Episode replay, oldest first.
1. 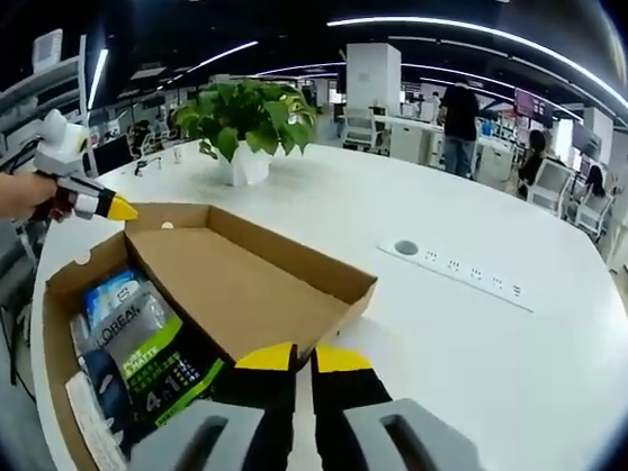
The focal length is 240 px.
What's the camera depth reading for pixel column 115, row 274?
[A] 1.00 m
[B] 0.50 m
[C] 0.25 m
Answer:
[C] 0.25 m
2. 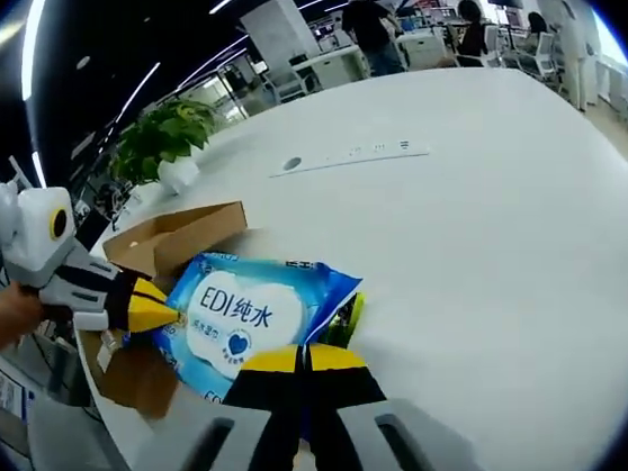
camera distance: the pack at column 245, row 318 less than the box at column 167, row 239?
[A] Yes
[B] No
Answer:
[A] Yes
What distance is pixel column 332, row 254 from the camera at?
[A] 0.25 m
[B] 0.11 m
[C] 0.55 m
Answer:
[A] 0.25 m
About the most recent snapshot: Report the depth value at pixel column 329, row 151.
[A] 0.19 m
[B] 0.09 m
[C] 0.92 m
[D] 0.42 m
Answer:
[D] 0.42 m
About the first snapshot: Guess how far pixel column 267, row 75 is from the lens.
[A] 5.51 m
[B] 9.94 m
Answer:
[A] 5.51 m
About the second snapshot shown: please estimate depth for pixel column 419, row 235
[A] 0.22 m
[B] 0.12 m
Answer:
[A] 0.22 m
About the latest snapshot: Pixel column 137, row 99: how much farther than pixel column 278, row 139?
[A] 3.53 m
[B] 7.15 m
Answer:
[A] 3.53 m
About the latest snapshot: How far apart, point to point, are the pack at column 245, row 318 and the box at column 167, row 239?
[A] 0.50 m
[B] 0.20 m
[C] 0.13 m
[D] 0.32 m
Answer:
[C] 0.13 m
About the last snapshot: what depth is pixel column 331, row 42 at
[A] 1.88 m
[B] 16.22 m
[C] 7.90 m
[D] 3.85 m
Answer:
[D] 3.85 m
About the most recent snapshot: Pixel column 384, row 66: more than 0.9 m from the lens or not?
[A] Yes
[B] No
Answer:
[A] Yes
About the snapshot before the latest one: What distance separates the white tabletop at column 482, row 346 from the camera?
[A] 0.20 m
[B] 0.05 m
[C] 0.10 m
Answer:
[A] 0.20 m
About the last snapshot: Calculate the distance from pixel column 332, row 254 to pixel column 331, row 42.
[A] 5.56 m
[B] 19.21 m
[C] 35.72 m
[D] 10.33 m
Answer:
[A] 5.56 m
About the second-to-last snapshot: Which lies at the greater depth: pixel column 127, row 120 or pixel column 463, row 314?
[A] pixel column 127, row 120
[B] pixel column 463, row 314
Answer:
[A] pixel column 127, row 120
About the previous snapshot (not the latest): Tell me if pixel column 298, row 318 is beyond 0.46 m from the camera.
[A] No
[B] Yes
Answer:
[A] No
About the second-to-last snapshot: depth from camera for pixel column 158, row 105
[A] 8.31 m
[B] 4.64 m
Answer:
[B] 4.64 m
